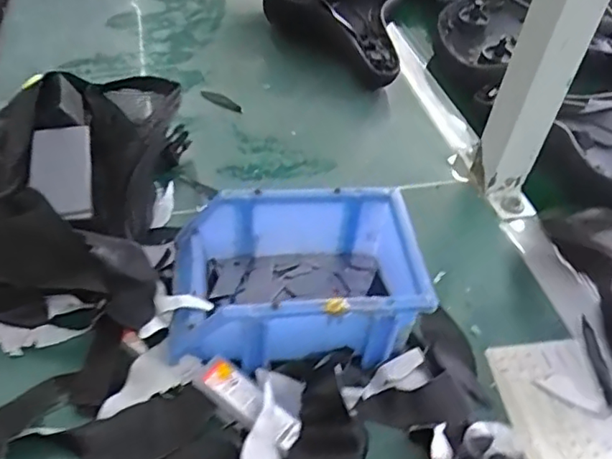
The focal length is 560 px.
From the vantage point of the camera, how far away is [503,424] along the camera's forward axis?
0.384 meters

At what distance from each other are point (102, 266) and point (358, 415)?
0.208 meters

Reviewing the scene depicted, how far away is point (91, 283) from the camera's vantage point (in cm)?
39.8

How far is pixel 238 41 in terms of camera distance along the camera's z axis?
0.819 meters

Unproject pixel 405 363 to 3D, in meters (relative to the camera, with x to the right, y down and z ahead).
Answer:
(0.073, 0.098, 0.412)

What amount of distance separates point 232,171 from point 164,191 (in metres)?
0.079

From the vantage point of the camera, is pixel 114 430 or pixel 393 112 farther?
pixel 393 112

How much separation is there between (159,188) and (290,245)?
0.494ft

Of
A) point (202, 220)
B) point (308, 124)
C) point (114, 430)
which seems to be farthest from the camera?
point (308, 124)

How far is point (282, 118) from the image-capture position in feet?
2.168

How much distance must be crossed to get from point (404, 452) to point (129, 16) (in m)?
0.741

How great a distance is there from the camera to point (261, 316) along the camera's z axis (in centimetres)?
35.9

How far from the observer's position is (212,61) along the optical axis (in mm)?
787

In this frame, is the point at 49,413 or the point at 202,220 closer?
the point at 49,413

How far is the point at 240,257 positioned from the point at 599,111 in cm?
44.2

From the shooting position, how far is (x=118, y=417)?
37.2 cm

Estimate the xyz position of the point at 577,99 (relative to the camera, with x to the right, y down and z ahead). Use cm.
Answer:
(30.2, -14.5, 62.7)

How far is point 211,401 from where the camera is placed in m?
0.380

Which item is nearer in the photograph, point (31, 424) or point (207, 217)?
point (31, 424)

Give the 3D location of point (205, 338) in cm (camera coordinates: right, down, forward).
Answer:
(-6.7, 7.2, 37.4)

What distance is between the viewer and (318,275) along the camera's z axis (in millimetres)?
474

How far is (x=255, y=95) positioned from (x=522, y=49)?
33.1 cm

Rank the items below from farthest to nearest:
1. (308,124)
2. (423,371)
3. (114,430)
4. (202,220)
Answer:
(308,124) → (202,220) → (423,371) → (114,430)
